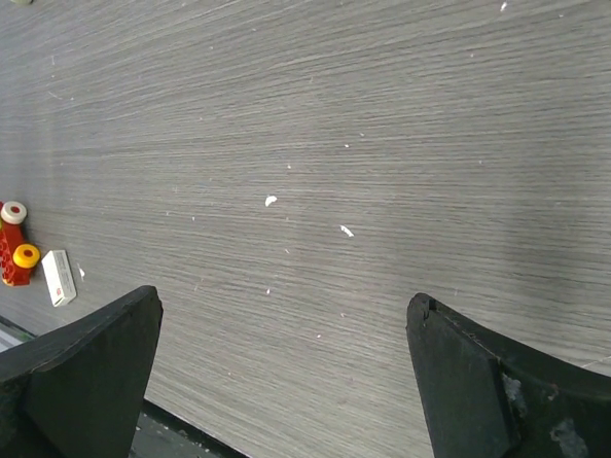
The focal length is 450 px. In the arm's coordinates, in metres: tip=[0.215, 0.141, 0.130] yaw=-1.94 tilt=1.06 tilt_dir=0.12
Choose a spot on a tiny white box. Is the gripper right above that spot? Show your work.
Tiny white box: at (56, 265)
Where the gripper would land: (424, 279)
Gap right in the picture ≈ -0.409 m
Gap up in the picture ≈ -0.004 m
Picture right, in the arm's axes = (cos(yaw), sin(yaw)) = (cos(-1.94), sin(-1.94)) = (-0.361, -0.933)
Picture up, in the arm's axes = (-sin(yaw), cos(yaw)) = (0.933, -0.361)
Move = gap right × picture right + gap up × picture up = -0.409 × (-0.361, -0.933) + (-0.004) × (0.933, -0.361) = (0.144, 0.383) m
Goal = tip + move = (0.215, 0.141) + (0.144, 0.383) = (0.359, 0.524) m
Length of the move = √(0.144² + 0.383²) = 0.409 m
Lined up (within 0.02 m)? 0.409 ≥ 0.02, so no
